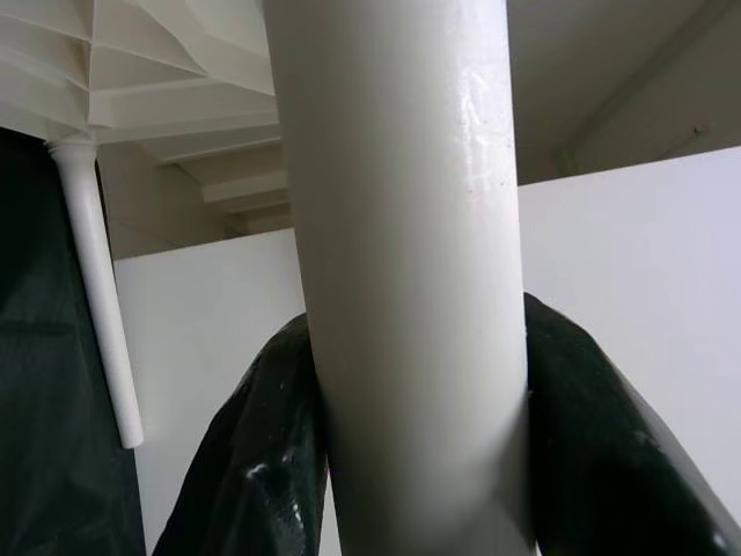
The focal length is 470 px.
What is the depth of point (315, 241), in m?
0.064
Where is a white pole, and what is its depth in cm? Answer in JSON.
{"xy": [395, 95], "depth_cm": 5.6}
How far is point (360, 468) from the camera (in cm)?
6.7
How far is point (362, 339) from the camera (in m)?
0.062
